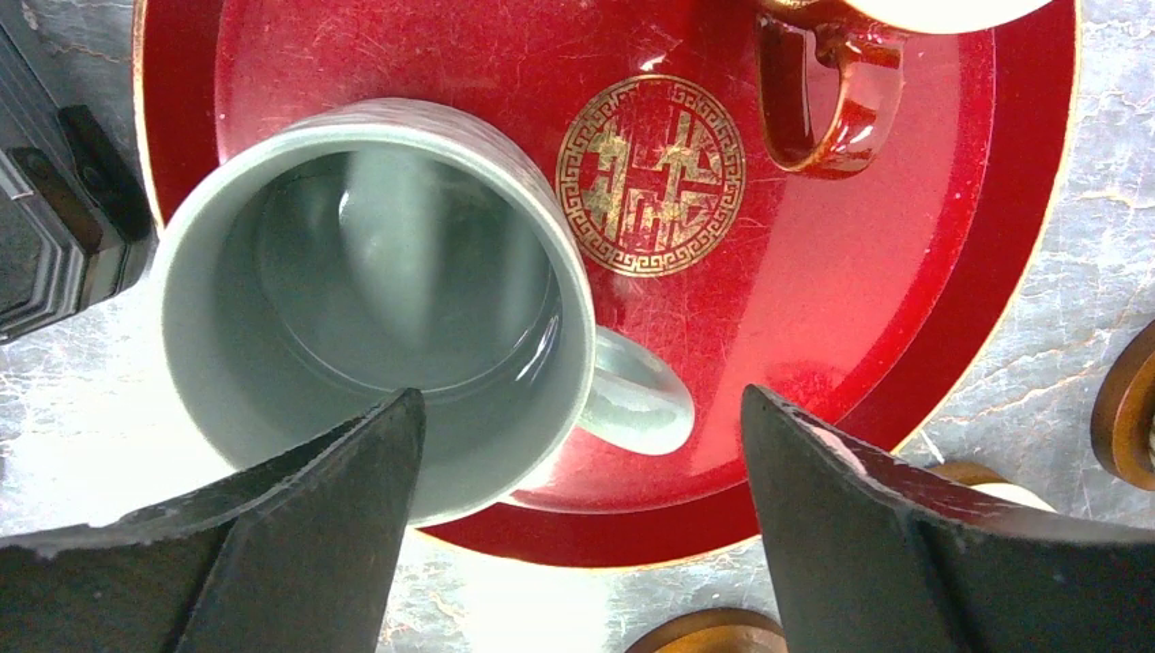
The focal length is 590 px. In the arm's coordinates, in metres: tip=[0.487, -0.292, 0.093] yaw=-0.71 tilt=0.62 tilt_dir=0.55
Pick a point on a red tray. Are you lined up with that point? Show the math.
Red tray: at (831, 298)
Where the gripper would land if lowered vertically: (537, 320)
Offset right in the image: about 0.121 m
Offset up in the image: about 0.002 m
Image right, in the arm's axes = (cos(yaw), sin(yaw)) = (cos(-0.71), sin(-0.71)) = (0.758, -0.652)
Image up, in the arm's axes = (-sin(yaw), cos(yaw)) = (0.652, 0.758)
Move = offset right * image right + offset up * image up = 0.121 * (0.758, -0.652) + 0.002 * (0.652, 0.758) = (0.093, -0.077) m
Goal = tip + move = (0.487, -0.292) + (0.093, -0.077) = (0.580, -0.369) m
Distance to move = sqrt(0.093^2 + (-0.077)^2) = 0.121 m
Lined up (within 0.02 m)? 0.121 >= 0.02, so no
